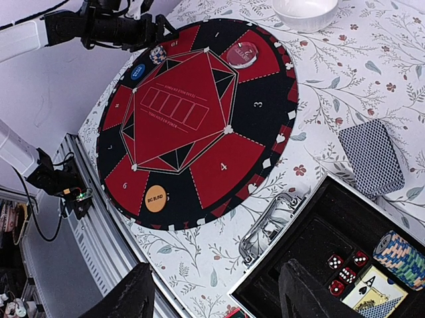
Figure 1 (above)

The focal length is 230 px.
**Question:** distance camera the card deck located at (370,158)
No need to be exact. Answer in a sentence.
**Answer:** It's roughly 0.24 m from the lens.

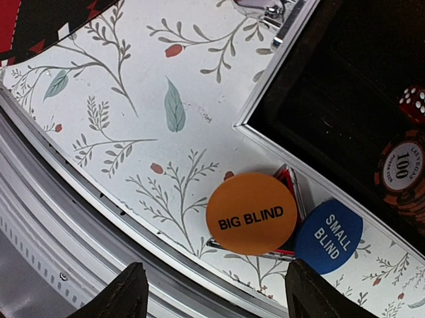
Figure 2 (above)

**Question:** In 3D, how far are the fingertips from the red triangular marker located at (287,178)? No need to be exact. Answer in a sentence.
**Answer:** The fingertips are 0.06 m from the red triangular marker located at (287,178).

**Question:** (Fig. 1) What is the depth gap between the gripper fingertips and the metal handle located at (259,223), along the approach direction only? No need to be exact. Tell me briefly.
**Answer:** About 0.17 m.

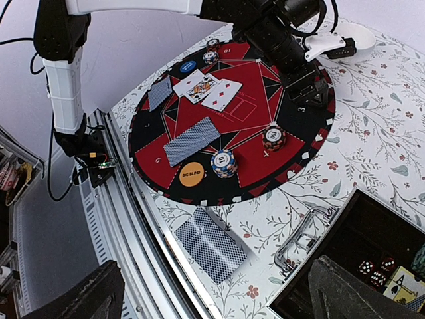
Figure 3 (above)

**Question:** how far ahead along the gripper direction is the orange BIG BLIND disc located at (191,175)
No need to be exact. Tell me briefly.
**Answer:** 0.29 m in the pointing direction.

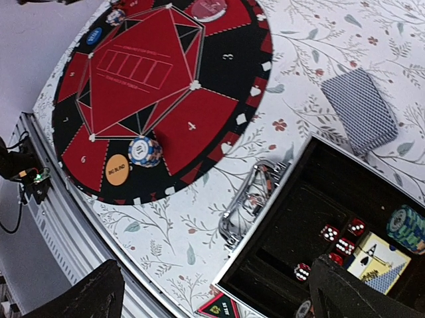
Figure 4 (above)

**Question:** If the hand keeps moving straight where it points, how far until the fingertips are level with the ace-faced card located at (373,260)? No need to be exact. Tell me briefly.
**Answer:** Roughly 0.06 m ahead of the tips.

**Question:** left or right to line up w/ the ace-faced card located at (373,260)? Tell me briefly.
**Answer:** Easy: right.

